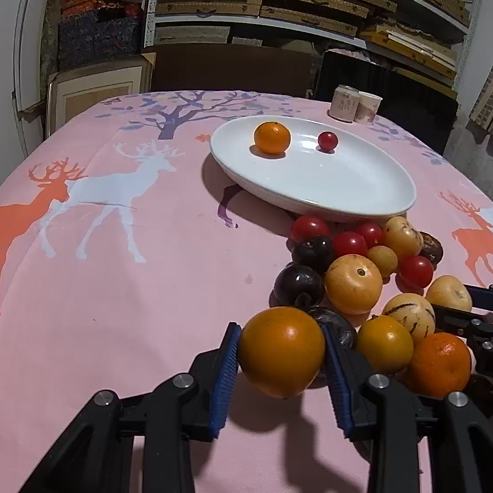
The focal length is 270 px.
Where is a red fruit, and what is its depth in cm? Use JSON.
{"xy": [306, 228], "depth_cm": 21.1}
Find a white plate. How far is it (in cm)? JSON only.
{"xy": [357, 180], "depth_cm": 32.9}
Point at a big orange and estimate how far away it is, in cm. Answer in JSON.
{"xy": [437, 370], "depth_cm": 12.6}
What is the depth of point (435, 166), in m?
0.485
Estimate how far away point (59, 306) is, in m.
0.135
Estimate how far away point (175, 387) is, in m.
0.073
